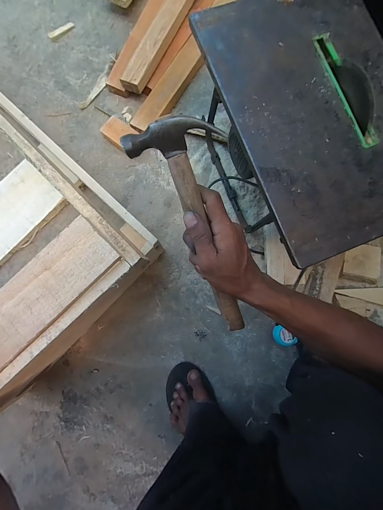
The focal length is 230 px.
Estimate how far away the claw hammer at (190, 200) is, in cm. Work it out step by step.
Edges: (129, 134), (244, 328)
True span across the line of sight ~ 29.1 cm
Span in pixels = sqrt((244 - 129)**2 + (328 - 134)**2) = 226 px
Depth = focal length * true span / span in pixels = 230 * 29.1 / 226 = 29.6 cm
